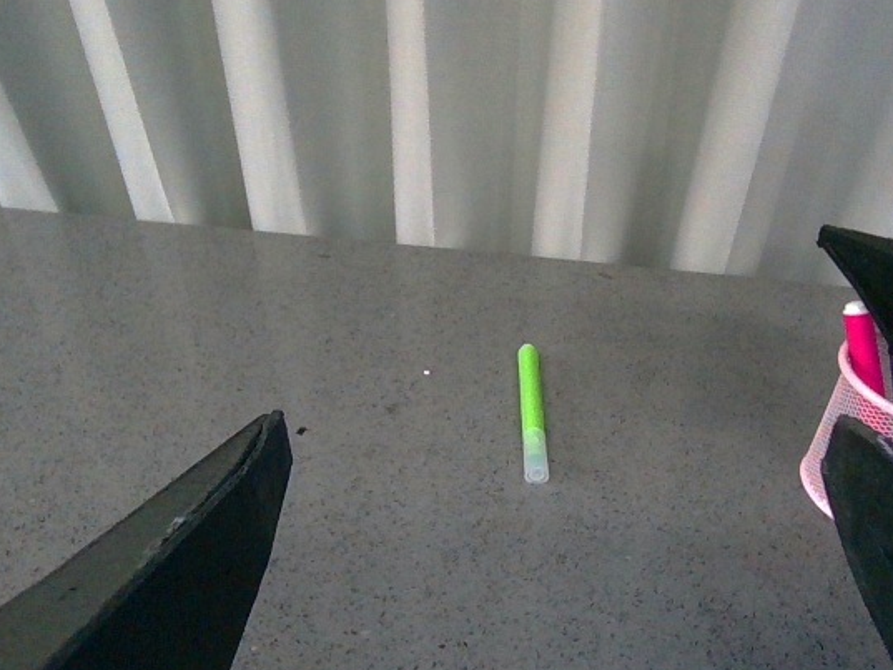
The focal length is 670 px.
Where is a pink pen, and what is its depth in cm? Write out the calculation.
Pixel: (865, 344)
Edge pixels: (855, 301), (869, 386)
Apparent size = sqrt((869 - 855)**2 + (386 - 301)**2) = 86 px
Real size ~ 5.1 cm
Distance = focal length * real size / apparent size = 670 * 5.1 / 86 = 39.7 cm
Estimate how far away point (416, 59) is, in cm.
58.1
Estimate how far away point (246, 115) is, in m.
0.636
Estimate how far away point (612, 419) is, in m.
0.480
